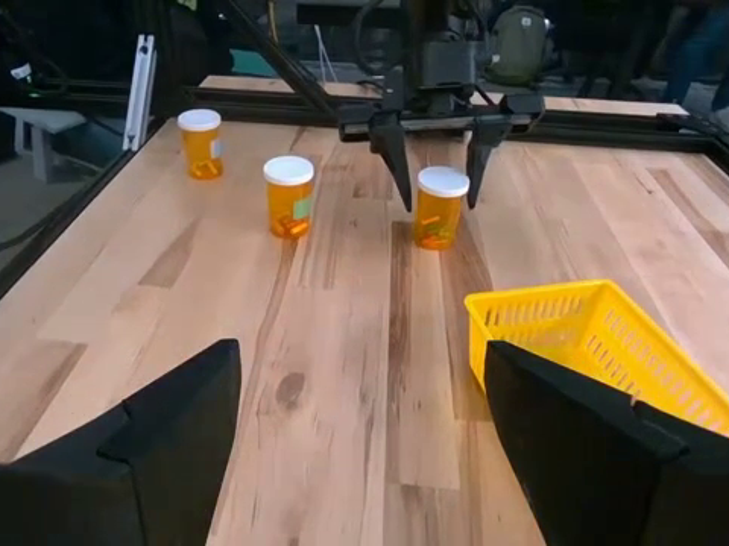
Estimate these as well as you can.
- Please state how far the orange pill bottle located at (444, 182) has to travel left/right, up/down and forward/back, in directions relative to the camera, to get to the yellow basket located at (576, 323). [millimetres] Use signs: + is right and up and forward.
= [+75, -116, -81]
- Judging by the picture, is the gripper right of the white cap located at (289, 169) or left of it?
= right
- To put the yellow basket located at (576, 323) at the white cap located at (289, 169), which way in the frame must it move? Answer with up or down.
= up
